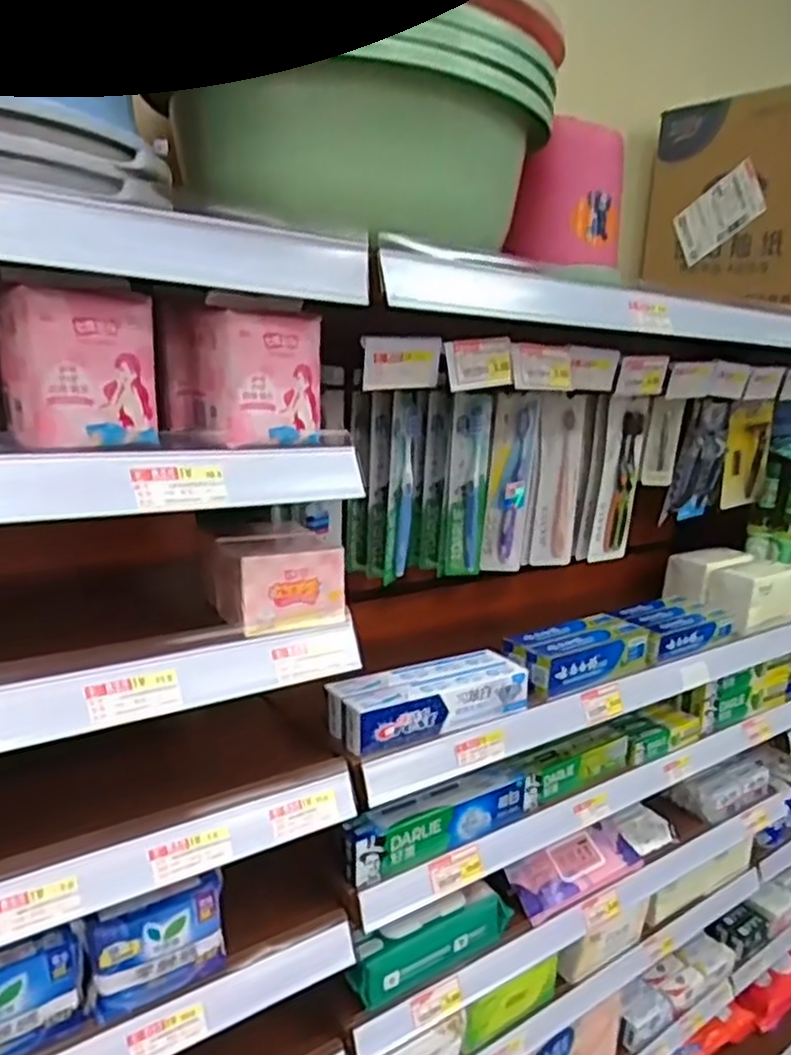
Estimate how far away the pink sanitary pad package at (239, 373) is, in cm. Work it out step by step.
Edge pixels: (159, 373), (321, 373)
Physical size ≈ 12.9 cm
Size in the image = 321 - 159 = 162 px
Focal length ≈ 780 px
Depth = focal length × physical size / size in the image = 780 × 12.9 / 162 = 62.1 cm
